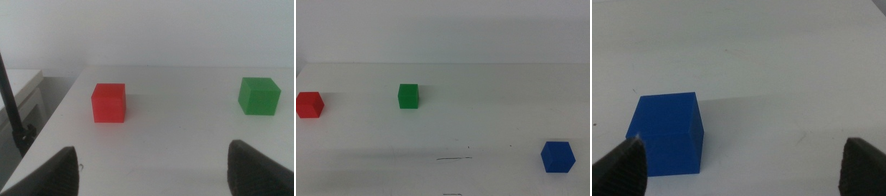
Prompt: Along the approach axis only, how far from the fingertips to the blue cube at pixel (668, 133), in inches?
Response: 4.6 inches

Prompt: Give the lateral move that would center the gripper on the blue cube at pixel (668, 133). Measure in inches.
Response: left 2.0 inches

